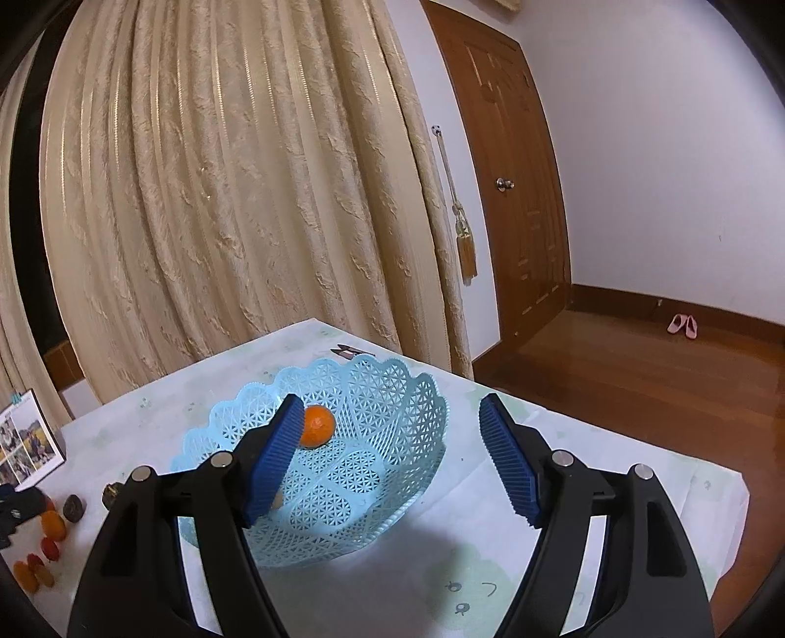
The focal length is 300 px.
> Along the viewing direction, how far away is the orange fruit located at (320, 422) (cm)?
Somewhere near 23.8 cm.
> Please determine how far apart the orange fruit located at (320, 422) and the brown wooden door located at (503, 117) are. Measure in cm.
Looks like 181.6 cm.
